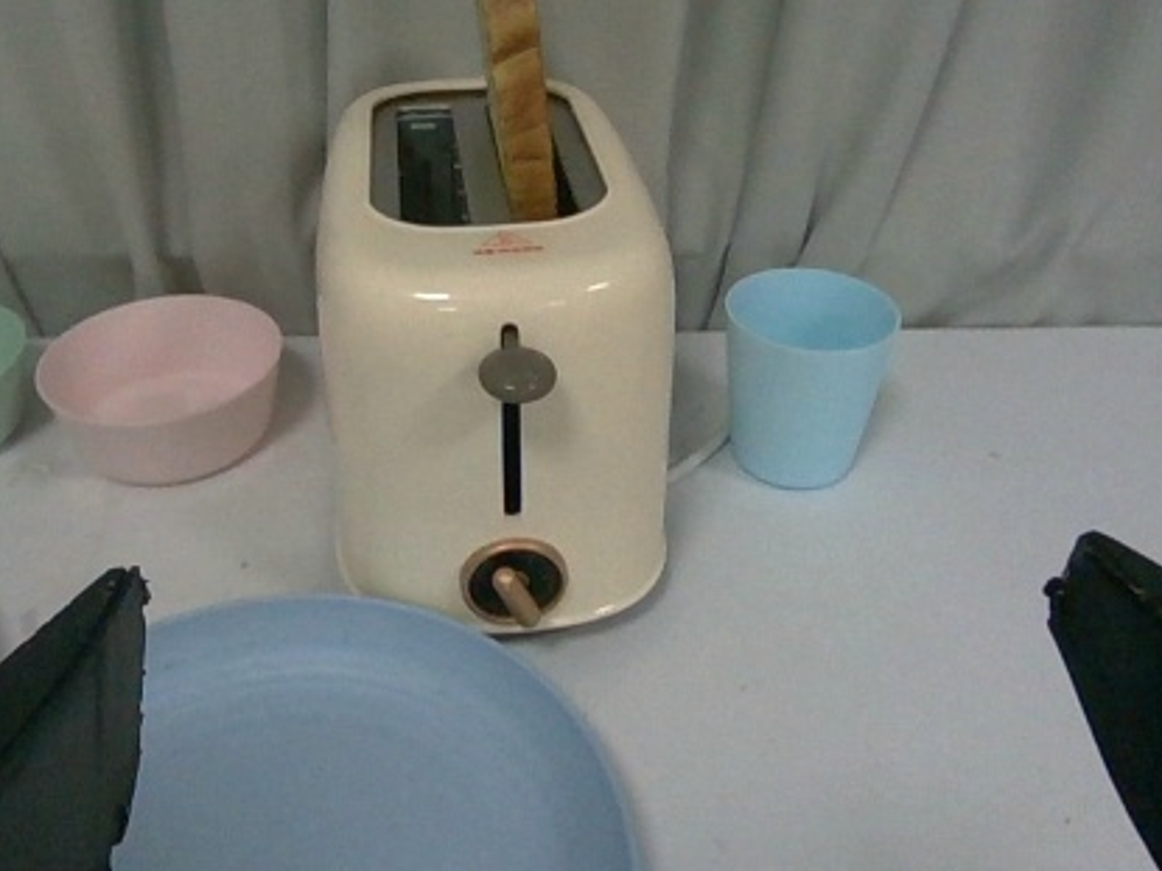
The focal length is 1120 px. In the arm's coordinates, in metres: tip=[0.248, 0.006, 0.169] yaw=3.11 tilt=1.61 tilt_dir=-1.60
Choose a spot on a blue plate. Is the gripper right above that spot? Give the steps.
Blue plate: pixel (340, 805)
Going straight down, the gripper lands: below the picture
Error right in the picture ≈ -0.059 m
Error up in the picture ≈ 0.176 m
Picture right, in the arm's axes = (cos(yaw), sin(yaw)) = (cos(3.11), sin(3.11)) = (-1.000, 0.032)
Picture up, in the arm's axes = (-sin(yaw), cos(yaw)) = (-0.032, -1.000)
Move = error right × picture right + error up × picture up = -0.059 × (-1.000, 0.032) + 0.176 × (-0.032, -1.000) = (0.053, -0.178) m
Target = tip + move = (0.248, 0.006) + (0.053, -0.178) = (0.301, -0.172) m
Distance to move = √(0.053² + (-0.178)²) = 0.186 m
Lined up (within 0.02 m)? 0.186 ≥ 0.02, so no
